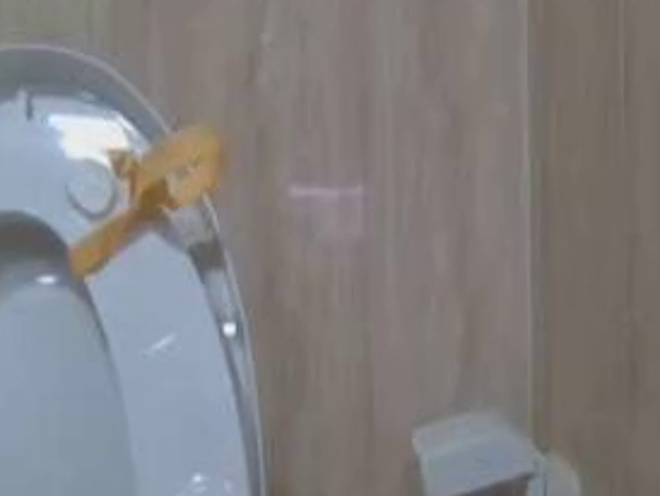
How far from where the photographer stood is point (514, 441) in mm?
762

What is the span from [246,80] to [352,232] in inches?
6.78

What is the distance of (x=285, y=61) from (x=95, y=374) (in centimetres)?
38.9

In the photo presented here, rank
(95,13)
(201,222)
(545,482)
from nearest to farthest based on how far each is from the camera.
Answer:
(201,222), (545,482), (95,13)

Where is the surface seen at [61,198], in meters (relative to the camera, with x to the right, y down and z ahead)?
(-0.200, -0.027, 0.585)

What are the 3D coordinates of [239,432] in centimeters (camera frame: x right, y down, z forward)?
(-6.2, 9.5, 53.2)

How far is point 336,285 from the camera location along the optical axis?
0.885m

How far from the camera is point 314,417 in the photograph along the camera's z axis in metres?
0.881

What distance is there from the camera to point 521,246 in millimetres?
895

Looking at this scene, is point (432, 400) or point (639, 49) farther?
point (432, 400)

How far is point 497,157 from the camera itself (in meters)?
0.894

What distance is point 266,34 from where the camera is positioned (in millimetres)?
880

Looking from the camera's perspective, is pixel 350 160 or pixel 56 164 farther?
pixel 350 160

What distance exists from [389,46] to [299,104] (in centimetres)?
11.1

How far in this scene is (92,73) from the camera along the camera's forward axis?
62.3cm

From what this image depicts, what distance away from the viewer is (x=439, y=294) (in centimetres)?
89.0

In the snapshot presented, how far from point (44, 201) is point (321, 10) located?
39.8 cm

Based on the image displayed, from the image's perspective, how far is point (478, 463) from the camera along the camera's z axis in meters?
0.754

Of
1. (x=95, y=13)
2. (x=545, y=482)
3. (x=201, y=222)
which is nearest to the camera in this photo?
(x=201, y=222)

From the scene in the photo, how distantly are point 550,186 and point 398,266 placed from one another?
17.9 centimetres

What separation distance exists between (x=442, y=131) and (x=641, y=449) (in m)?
0.377

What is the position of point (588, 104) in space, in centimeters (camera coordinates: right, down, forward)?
(23.6, -9.7, 71.7)
